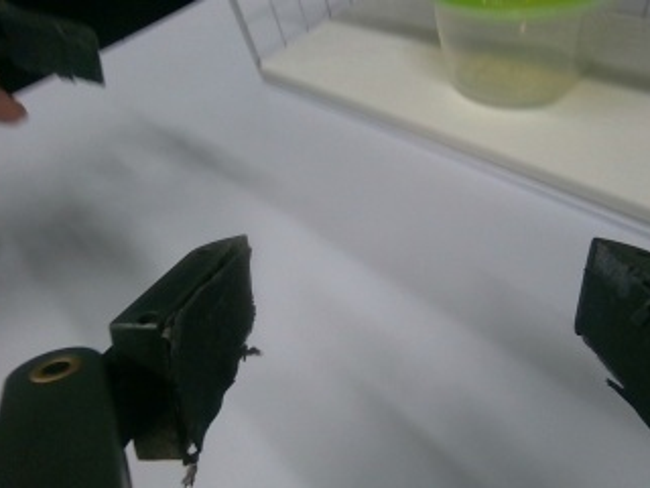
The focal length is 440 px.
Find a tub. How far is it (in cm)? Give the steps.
Location: (516, 51)
Opposite edges: (443, 53), (577, 53)
Apparent size = 577 − 443 = 134 px
Actual size ≈ 6.9 cm
Depth = focal length × actual size ÷ apparent size = 440 × 6.9 ÷ 134 = 22.7 cm
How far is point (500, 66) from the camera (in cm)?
22.2
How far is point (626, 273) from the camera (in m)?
0.08
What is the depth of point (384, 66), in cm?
29.6
